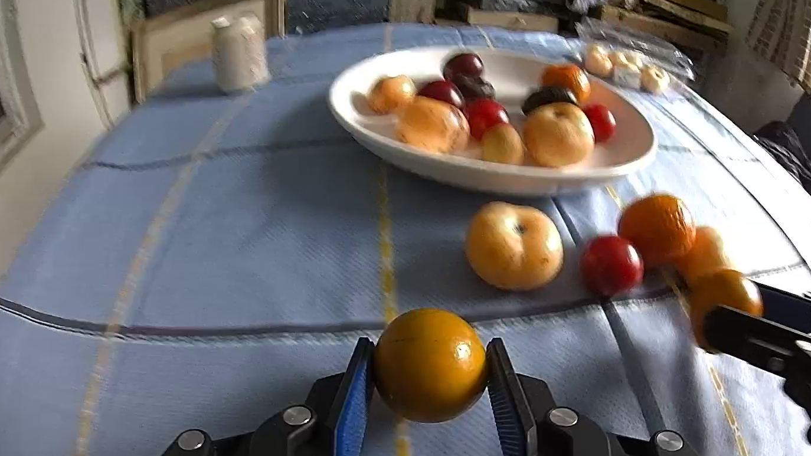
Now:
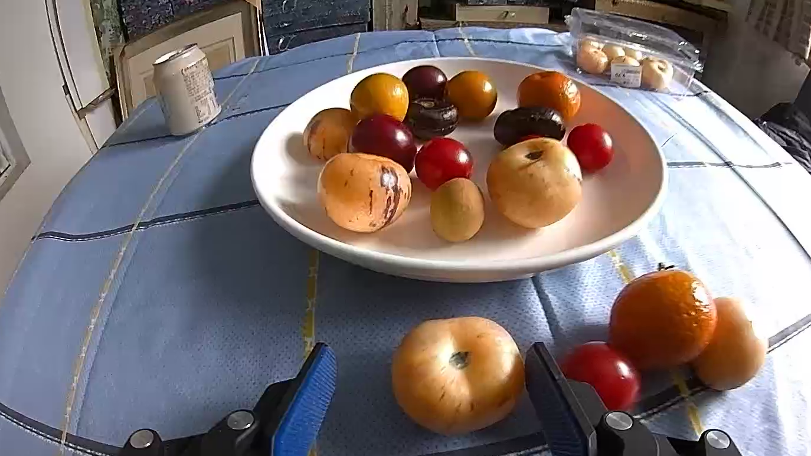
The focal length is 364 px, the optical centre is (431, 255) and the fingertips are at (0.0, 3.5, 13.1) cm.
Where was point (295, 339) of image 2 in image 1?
[371, 232]
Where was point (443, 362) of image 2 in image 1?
[508, 228]
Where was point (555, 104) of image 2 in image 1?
[571, 86]
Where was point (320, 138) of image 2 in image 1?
[382, 94]
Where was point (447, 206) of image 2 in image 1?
[496, 141]
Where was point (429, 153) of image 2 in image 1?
[475, 110]
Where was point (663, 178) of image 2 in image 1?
[654, 142]
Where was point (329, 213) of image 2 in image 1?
[407, 139]
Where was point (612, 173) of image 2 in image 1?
[614, 144]
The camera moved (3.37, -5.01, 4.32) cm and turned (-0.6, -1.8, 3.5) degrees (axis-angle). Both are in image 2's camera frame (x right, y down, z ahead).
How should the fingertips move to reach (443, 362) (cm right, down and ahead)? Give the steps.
Match in image 1: (508, 228)
Lens distortion: small
Without the rotation = (508, 228) rotated by (0.6, 1.8, -3.5) degrees = (518, 219)
Shift in y = 219 − 362 = -143 px
Pixels from centre = 219 − 255 = -36 px
Depth = (focal length × move down − pixels from centre × move ahead) / shift = (364 × (-5.01) − (-36) × 4.32) / (-143) = (-1823.64 − (-155.52)) / (-143) = -1668.12 / (-143) = 11.7 cm
Right of the camera = (x − centre x) × depth / focal length = (443 − 431) × 11.7 / 364 = 0.4 cm
Down from the camera = (y − centre y) × depth / focal length = (362 − 255) × 11.7 / 364 = 3.4 cm
From the fingertips = (right, down, depth) − fingertips = (0.4, 3.4, 11.7) − (0.0, 3.5, 13.1) = (0.4, -0.1, -1.4) cm
Between the fingers? yes
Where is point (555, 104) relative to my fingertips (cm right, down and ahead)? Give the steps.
Match in image 1: (571, 86)
Lens distortion: too large to triangulate
Depth ≈ 22.8 cm
Right of the camera ≈ 8.6 cm
Down from the camera ≈ -10.6 cm
From the fingertips = (right, down, depth) − fingertips = (8.6, -10.6, 22.8) − (0.0, 3.5, 13.1) = (8.6, -14.1, 9.7) cm
Between the fingers? no
